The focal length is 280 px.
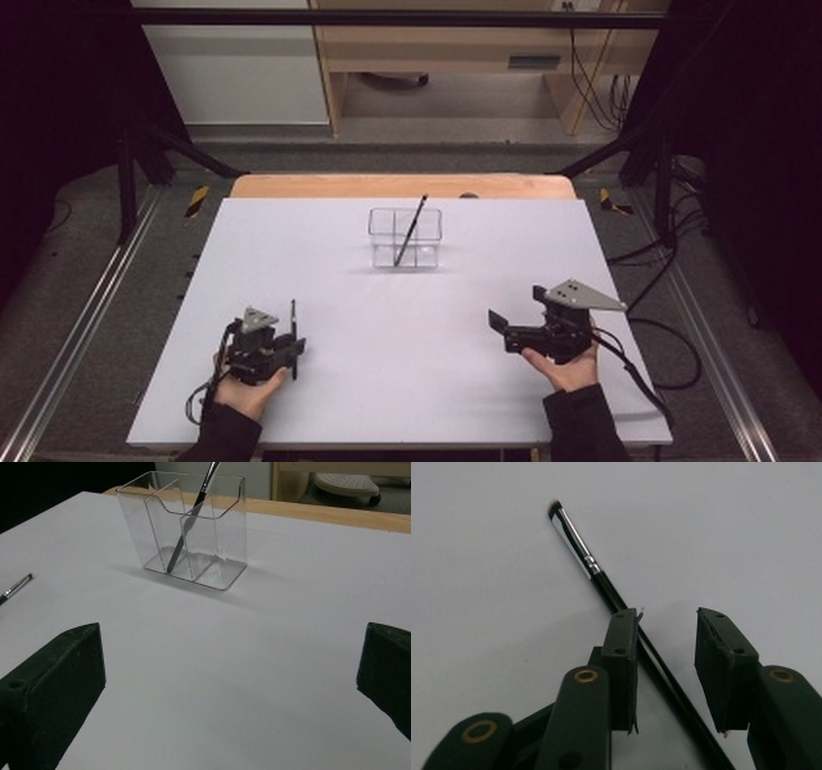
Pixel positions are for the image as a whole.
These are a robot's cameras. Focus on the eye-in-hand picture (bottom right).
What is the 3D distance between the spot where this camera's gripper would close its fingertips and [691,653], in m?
0.017

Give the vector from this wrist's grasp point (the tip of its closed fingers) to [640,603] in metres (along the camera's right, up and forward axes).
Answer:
(-0.008, 0.012, 0.015)

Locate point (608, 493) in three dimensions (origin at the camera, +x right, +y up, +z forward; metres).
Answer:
(-0.004, 0.068, 0.154)

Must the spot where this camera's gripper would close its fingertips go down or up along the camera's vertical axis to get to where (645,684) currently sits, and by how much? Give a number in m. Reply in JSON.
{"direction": "down", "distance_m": 0.021}

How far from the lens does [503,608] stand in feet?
0.400

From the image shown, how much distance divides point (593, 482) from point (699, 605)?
0.303 feet

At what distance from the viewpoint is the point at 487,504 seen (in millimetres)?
146

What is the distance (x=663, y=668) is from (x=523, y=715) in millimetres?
56

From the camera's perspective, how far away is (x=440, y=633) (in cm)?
11.6

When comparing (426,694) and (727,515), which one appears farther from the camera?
(727,515)

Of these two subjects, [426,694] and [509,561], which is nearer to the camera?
[426,694]

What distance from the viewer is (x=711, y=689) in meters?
0.082

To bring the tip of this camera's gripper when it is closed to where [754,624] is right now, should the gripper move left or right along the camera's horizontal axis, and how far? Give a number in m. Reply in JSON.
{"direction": "right", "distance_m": 0.045}

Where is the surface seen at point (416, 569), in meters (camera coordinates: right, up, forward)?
(-0.087, 0.021, 0.128)

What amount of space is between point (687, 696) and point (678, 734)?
1.5cm

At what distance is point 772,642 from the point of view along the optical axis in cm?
12.1

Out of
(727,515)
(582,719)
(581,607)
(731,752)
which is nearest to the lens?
(582,719)

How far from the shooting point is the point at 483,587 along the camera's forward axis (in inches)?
4.95

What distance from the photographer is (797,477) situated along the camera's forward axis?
171 millimetres

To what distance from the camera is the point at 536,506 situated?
147mm

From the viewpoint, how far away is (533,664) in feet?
0.369

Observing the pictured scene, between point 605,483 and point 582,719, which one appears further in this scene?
point 605,483

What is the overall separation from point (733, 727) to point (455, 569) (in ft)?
0.420

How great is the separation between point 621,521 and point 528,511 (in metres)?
0.047

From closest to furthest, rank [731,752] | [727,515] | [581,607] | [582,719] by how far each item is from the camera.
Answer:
[582,719] < [731,752] < [581,607] < [727,515]

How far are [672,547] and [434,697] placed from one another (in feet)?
0.394

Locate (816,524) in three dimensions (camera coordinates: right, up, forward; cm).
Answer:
(11.8, 5.4, 15.4)
